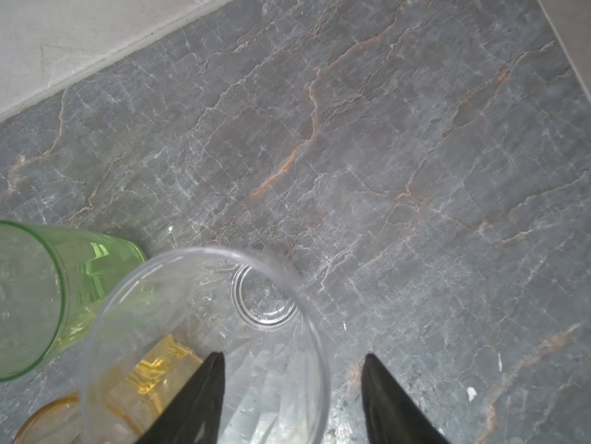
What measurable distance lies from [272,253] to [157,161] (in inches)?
5.27

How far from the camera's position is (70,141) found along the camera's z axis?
9.23 inches

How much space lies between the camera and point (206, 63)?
23.1cm

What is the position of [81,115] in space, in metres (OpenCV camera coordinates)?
(-0.205, -0.095, 0.235)

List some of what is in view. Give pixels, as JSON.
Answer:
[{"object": "clear tumbler", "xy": [183, 300]}]

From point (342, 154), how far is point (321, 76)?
0.070 m

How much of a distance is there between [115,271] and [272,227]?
12.2cm

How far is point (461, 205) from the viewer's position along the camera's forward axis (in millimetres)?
213

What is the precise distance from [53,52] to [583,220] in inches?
18.96

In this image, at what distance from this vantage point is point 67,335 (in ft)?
0.460

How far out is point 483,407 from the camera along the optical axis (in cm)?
20.6

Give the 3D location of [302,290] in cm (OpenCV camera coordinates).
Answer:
(0.5, 5.6, 21.7)

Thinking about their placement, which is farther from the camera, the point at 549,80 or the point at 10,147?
the point at 10,147

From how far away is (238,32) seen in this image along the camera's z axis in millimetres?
231

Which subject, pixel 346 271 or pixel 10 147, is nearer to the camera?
pixel 346 271

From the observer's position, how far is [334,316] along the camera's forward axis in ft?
0.705

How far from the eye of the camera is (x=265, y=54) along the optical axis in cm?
22.8
